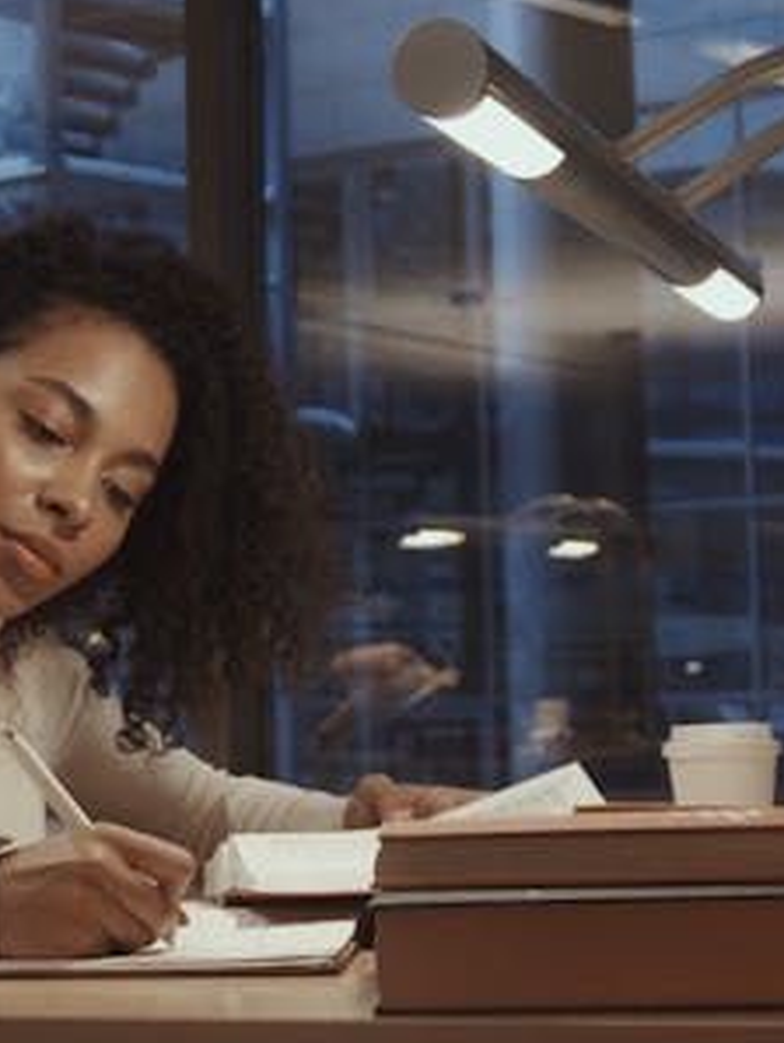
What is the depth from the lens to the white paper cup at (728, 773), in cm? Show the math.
Edges: (661, 753), (780, 753)
Physical span across the view: about 8.3 cm
Apparent span = 780 - 661 = 119 px
Focal length: about 2700 px
Depth = focal length * physical span / apparent span = 2700 * 8.3 / 119 = 188.3 cm
